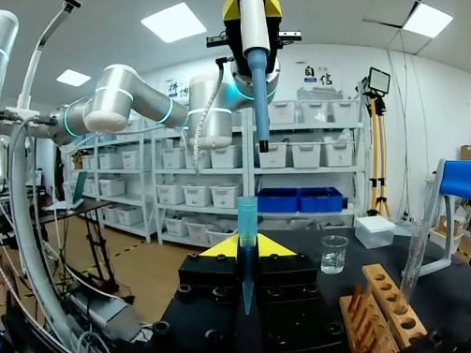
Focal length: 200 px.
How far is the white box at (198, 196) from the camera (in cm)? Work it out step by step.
Real span ≈ 30.1 cm
Edges: (184, 196), (211, 196)
Span in the image = 211 − 184 = 27 px
Depth = focal length × real span ÷ span in the image = 200 × 30.1 ÷ 27 = 223.0 cm
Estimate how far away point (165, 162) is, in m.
2.236
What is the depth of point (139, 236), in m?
2.374
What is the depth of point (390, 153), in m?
2.063
